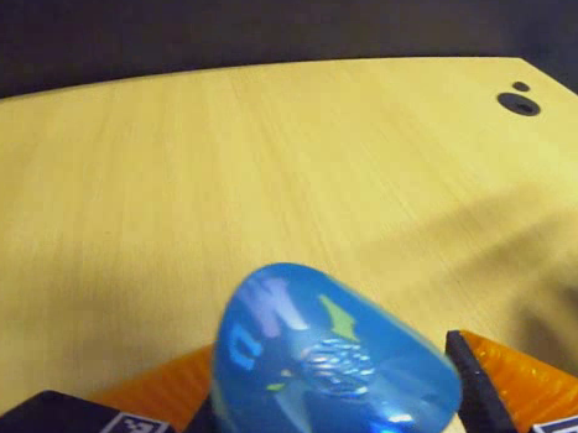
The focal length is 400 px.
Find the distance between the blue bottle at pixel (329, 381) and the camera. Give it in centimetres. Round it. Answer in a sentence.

From the viewpoint of this photo, the blue bottle at pixel (329, 381) is 9 cm away.

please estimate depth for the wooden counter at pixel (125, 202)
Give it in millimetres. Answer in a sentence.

In this image, the depth of the wooden counter at pixel (125, 202) is roughly 263 mm.

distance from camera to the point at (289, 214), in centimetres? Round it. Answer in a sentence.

From the lens, the point at (289, 214) is about 26 cm away.

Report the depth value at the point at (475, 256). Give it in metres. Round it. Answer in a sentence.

The distance between the lens and the point at (475, 256) is 0.24 m.

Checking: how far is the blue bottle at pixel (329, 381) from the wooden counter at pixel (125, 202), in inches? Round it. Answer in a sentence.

The straight-line distance between the blue bottle at pixel (329, 381) and the wooden counter at pixel (125, 202) is 9 in.

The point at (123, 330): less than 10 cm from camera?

No.

